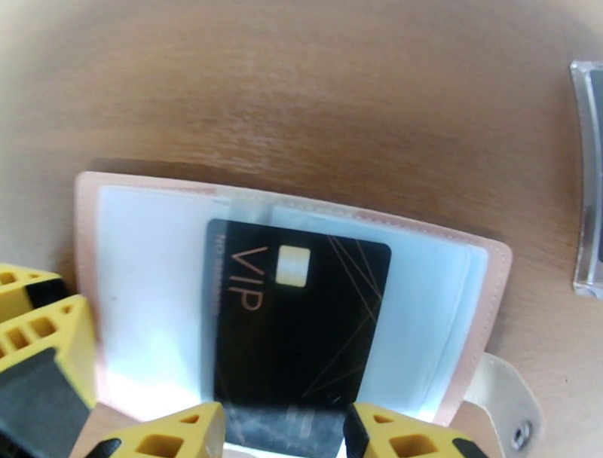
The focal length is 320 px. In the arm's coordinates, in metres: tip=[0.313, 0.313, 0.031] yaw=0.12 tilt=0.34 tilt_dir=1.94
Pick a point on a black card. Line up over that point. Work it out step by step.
Black card: pixel (302, 338)
Spot straight below the gripper: (306, 389)
Gap right in the image ≈ -0.001 m
Gap up in the image ≈ 0.019 m
Image right, in the arm's axes = (cos(yaw), sin(yaw)) = (cos(0.12), sin(0.12)) = (0.993, 0.120)
Image up, in the arm's axes = (-sin(yaw), cos(yaw)) = (-0.120, 0.993)
Move = gap right · image right + gap up · image up = -0.001 · (0.993, 0.120) + 0.019 · (-0.120, 0.993) = (-0.003, 0.019) m
Target = tip + move = (0.313, 0.313) + (-0.003, 0.019) = (0.310, 0.332) m
Length of the move = √((-0.003)² + 0.019²) = 0.019 m
Lined up before moving (within 0.02 m)? 0.019 < 0.02, so yes
